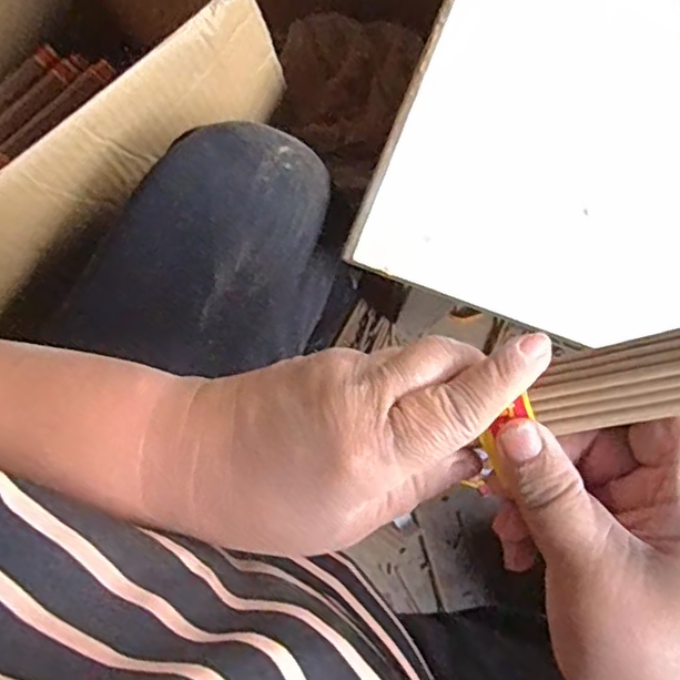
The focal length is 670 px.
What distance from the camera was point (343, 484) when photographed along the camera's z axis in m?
0.207

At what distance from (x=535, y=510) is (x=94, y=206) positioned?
0.399 metres

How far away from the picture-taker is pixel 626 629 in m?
0.197

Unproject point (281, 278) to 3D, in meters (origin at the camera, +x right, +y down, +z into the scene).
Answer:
(-0.036, -0.038, 0.416)

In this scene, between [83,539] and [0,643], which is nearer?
[0,643]

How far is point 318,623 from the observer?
22.0 cm

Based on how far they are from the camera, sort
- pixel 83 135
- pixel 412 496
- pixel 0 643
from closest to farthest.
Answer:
pixel 0 643, pixel 412 496, pixel 83 135

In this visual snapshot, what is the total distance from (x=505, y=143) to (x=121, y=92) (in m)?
0.259

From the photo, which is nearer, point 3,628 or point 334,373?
point 3,628

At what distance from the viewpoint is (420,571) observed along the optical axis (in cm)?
77.9

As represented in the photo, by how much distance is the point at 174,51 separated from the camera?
0.459 m

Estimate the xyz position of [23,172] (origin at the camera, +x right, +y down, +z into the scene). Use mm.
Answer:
(-206, -110, 446)

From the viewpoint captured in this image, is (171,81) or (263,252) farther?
(171,81)

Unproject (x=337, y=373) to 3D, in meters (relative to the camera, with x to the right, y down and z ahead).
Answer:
(-0.001, 0.011, 0.225)

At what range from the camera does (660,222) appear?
0.395m

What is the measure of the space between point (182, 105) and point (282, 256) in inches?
6.41

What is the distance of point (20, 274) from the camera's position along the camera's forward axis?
1.601 ft

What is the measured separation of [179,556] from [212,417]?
0.044 meters

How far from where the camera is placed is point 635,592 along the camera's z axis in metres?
0.196

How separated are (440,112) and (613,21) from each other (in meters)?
0.141

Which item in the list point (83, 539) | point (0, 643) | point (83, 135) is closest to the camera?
point (0, 643)

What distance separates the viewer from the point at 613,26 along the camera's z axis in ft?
1.425

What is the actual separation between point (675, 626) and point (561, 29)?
1.255 feet
